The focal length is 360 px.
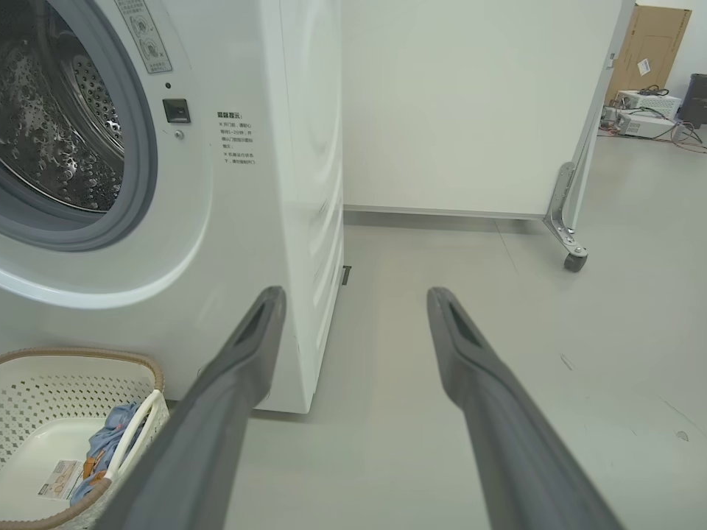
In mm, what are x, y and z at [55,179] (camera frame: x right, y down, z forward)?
(-428, -124, 501)

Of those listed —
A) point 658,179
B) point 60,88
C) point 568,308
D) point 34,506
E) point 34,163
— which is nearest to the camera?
point 34,506

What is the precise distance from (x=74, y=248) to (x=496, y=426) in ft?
1.640

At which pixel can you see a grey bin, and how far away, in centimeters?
(703, 95), 233.1 centimeters

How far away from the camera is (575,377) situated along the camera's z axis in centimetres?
63.1

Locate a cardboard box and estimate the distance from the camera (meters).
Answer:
[655,43], 2.462 meters

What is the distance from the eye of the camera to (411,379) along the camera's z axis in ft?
2.057

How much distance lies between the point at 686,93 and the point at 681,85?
66 millimetres

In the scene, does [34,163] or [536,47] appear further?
[536,47]

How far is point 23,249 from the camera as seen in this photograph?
42.4 cm

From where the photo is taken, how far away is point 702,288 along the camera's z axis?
84.9 cm

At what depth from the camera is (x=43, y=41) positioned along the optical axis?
21.51 inches

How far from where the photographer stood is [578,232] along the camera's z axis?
1080 millimetres

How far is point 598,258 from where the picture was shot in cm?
96.6

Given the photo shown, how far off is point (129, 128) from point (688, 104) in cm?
329.2

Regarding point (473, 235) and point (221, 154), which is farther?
point (473, 235)

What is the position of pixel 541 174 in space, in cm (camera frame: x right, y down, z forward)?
(48.5, -23.4, 95.7)

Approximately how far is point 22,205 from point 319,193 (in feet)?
1.238

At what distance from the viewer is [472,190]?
0.988 m
